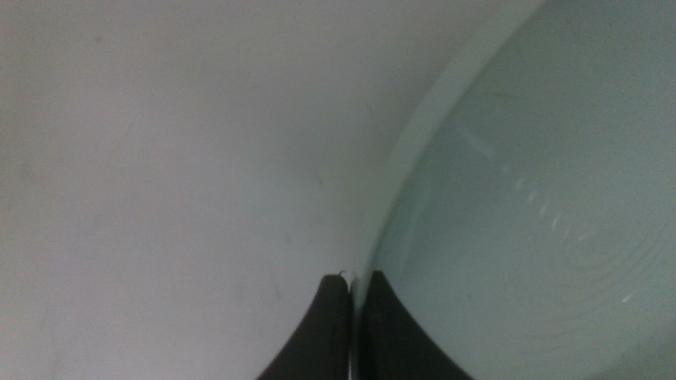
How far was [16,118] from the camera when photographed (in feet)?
0.370

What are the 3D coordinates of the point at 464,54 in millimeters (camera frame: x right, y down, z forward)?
(39, -42, 150)

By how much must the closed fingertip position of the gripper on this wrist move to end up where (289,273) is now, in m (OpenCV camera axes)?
(-0.019, -0.004, 0.035)

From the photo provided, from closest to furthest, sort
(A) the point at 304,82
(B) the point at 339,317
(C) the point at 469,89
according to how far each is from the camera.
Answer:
1. (B) the point at 339,317
2. (C) the point at 469,89
3. (A) the point at 304,82

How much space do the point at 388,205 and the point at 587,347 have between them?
85 millimetres

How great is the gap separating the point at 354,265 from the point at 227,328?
0.150ft

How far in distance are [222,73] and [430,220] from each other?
68 mm

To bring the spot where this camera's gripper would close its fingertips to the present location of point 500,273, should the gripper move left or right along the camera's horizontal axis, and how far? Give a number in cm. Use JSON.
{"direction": "right", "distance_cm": 4.3}

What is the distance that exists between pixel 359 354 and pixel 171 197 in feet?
0.218

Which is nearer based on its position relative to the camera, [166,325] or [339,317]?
[339,317]

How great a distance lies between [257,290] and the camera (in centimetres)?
15.1

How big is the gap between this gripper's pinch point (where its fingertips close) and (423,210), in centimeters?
3.2

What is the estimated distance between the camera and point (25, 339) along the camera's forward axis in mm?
127

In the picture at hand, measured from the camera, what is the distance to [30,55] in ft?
0.365

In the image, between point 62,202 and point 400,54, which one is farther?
point 400,54

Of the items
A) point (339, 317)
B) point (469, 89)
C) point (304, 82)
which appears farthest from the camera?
point (304, 82)

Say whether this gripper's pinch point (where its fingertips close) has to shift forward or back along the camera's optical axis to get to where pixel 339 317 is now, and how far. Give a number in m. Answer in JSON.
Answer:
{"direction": "back", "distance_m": 0.025}

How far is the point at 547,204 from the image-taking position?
0.131 m

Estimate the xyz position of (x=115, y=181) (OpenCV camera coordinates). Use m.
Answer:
(-0.058, -0.002, 0.126)

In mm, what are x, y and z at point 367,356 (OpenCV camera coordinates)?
(6, 33, 96)

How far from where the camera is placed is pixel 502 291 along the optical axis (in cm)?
14.2

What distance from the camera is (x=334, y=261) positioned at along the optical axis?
0.161 m

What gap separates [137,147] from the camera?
0.127 metres

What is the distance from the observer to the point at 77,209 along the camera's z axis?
0.124m

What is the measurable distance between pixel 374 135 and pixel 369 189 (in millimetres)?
18

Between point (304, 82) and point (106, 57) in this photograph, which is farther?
point (304, 82)

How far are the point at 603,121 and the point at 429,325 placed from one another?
0.241ft
